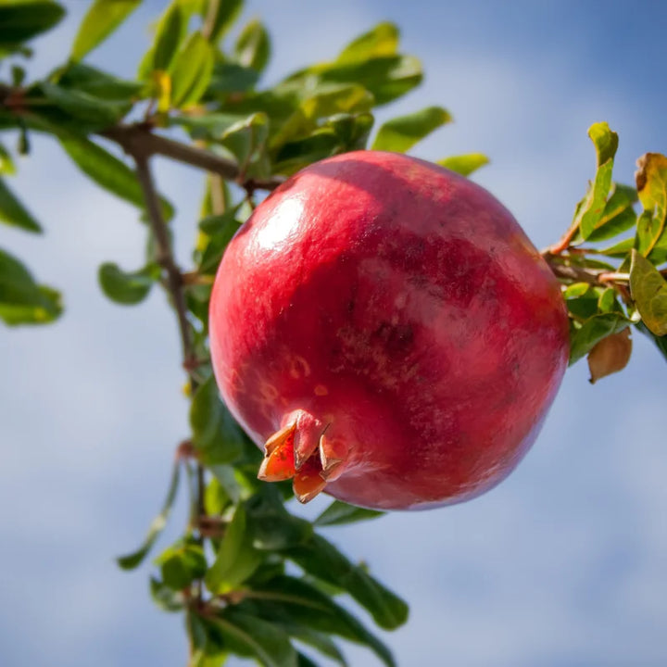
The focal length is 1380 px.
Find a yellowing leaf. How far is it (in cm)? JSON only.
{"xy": [610, 355], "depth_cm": 32.6}
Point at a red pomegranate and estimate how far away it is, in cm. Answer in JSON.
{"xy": [385, 334], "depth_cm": 28.7}
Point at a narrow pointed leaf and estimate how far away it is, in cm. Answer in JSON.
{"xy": [349, 580], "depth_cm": 40.7}
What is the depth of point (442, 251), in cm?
29.2
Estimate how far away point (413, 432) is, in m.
0.292
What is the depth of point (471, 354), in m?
0.290
